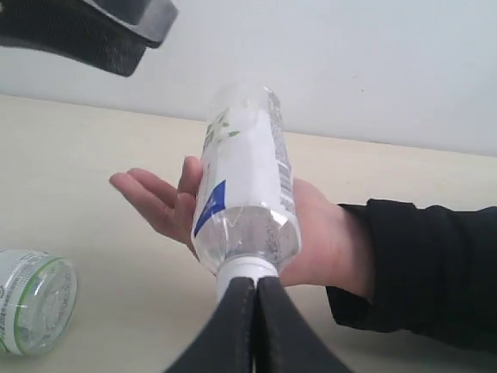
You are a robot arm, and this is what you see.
What is the forward (approach-axis) distance from the jaw tips to the black sleeve at column 452, row 270 in meters? Just the number. Answer: 0.125
In this wrist-cam shot, is the black sleeve at column 452, row 270 right of the fingers? Write 1 for yes and 0 for no. Answer: 1
How far does the bottle at column 27, row 287 sit from the gripper fingertips in meters? Just the number. Answer: 0.210
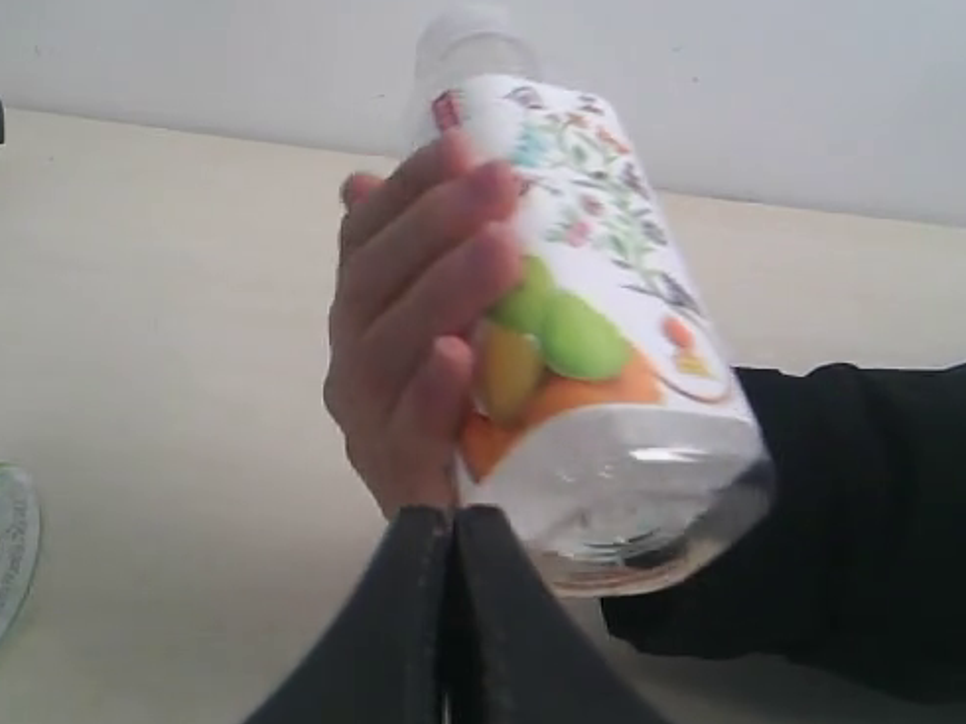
What is the forward (approach-axis) distance from the jaw tips to the black sleeve at column 909, row 567 in meters? Just the number. Answer: 0.127
In this wrist-cam shot, is the black sleeve at column 909, row 567 right of the fingers? Write 1 for yes and 0 for no. Answer: 1
